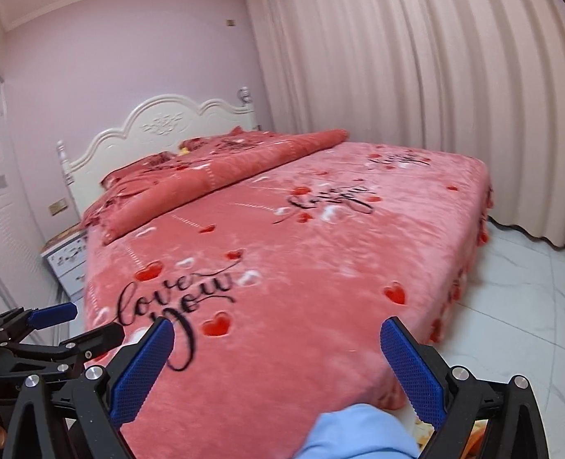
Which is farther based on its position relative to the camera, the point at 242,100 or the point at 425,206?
the point at 242,100

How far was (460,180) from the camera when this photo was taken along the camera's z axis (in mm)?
786

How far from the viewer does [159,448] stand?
0.616 feet

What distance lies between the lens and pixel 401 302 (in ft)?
1.233

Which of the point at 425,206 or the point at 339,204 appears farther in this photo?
the point at 339,204

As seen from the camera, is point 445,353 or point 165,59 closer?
point 445,353

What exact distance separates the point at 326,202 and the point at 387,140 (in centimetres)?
136.2

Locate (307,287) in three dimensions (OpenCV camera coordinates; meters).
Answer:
(0.043, 0.098, 0.427)

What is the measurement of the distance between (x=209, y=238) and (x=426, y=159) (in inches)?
42.09

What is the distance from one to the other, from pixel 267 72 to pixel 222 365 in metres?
2.702

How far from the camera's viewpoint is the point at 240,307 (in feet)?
1.337

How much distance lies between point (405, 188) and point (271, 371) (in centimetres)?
73.2

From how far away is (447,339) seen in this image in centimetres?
75.9

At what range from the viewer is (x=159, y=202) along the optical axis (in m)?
0.969

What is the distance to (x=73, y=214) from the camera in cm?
157.5

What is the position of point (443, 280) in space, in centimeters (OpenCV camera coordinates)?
(33.3, 9.8, 44.1)

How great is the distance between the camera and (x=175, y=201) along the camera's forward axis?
1.018 m

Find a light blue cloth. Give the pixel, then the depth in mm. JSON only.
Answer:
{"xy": [337, 451], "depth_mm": 178}
